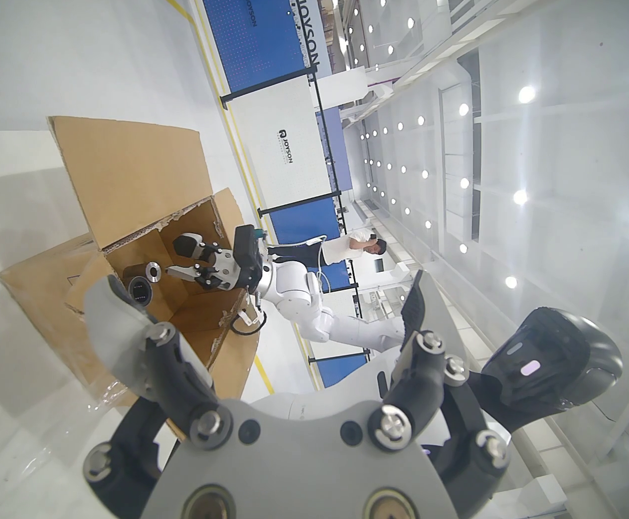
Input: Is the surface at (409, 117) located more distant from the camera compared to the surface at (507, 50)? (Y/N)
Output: Y.
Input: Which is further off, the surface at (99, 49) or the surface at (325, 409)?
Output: The surface at (99, 49).
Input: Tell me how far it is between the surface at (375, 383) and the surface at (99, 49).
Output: 6.6 ft.
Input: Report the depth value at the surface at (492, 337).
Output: 19.6 ft.
